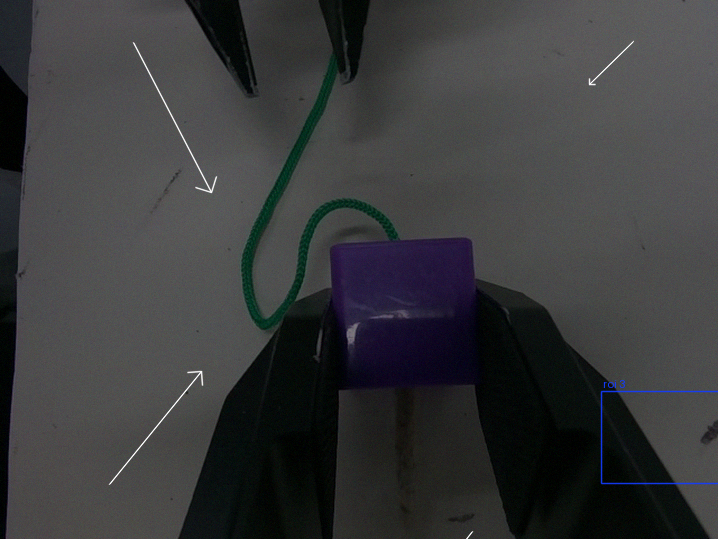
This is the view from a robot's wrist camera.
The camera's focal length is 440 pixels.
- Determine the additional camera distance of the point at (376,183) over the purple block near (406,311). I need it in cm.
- 3.8 centimetres.
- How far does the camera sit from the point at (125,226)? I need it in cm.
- 12.2 centimetres.
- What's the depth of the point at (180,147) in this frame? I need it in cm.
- 13.0 centimetres.
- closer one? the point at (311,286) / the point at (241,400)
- The point at (241,400).
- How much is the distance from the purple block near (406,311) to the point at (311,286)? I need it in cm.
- 3.6 centimetres.
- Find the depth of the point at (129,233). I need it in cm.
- 12.1 centimetres.
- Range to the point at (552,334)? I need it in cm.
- 7.0 centimetres.
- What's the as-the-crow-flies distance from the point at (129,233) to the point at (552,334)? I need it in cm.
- 10.9 centimetres.
